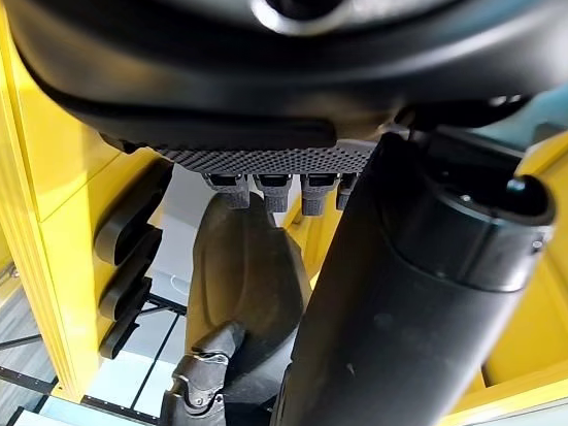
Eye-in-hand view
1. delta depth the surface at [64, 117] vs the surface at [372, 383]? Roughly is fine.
309 mm
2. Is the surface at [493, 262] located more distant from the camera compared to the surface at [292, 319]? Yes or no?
No
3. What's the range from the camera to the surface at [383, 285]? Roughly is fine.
60 mm
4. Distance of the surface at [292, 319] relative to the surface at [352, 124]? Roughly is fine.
162 mm
